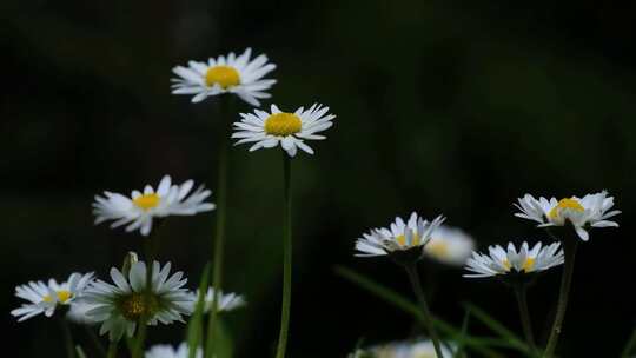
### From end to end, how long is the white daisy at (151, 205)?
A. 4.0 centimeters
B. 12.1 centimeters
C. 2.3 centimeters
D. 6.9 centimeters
C.

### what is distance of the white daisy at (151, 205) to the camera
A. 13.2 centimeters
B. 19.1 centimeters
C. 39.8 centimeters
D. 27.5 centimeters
D.

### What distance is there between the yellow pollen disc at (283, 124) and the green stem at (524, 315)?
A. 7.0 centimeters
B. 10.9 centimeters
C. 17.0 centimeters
A.

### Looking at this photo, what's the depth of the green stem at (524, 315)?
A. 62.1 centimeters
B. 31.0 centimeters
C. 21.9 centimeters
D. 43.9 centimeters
B.

